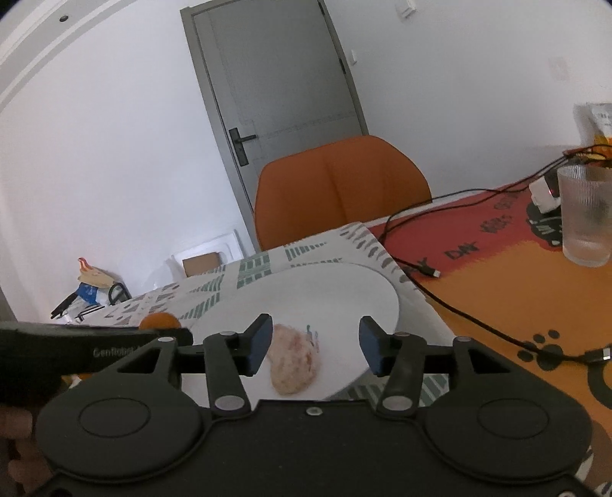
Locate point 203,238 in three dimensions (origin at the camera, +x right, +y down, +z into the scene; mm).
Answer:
(-695, -86, 1697)

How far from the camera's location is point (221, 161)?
1569 mm

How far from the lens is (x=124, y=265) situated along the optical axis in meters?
1.650

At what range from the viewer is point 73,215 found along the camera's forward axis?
1.470m

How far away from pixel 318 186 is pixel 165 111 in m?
1.301

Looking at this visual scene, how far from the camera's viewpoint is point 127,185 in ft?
4.933

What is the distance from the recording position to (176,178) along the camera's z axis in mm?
1552

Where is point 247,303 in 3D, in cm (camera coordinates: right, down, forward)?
(-7.4, 5.7, 30.8)

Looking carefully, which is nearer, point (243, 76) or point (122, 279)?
point (243, 76)

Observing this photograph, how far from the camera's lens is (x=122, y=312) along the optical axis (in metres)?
0.467

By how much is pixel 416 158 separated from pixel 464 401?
1.310 metres

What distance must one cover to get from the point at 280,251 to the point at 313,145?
4.187 ft

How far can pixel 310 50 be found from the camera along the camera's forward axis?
1416 mm

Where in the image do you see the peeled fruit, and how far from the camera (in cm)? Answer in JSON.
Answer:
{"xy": [293, 359], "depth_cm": 21.5}

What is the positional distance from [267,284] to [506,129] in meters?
0.747

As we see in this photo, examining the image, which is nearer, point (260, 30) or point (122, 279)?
point (260, 30)

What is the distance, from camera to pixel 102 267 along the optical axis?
5.327ft

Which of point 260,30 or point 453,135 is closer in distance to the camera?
point 453,135
